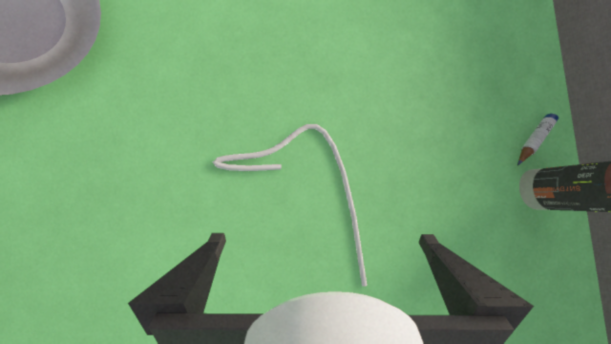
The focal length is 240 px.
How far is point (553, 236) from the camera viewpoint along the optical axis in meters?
0.300

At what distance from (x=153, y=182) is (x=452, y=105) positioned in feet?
1.098

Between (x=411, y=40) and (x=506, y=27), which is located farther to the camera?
(x=506, y=27)

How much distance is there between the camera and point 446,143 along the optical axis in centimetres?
28.1

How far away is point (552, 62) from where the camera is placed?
33.4 centimetres

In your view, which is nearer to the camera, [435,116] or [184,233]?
[184,233]

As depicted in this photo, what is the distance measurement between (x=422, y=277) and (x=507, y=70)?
29.1cm

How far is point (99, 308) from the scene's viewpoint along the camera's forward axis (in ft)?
0.633

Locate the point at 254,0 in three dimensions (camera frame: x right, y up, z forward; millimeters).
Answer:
(-54, 180, 251)

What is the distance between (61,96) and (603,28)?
747mm

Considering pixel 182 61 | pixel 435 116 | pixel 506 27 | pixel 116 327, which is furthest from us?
pixel 506 27

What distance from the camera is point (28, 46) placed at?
19.9cm

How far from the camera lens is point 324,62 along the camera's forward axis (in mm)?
260

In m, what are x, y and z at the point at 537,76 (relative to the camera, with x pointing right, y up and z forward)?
(0.317, 0.130, 0.325)

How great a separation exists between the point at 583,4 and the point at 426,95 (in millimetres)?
421

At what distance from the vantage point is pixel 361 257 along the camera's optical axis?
0.782 feet

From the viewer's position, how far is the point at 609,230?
15.41 inches
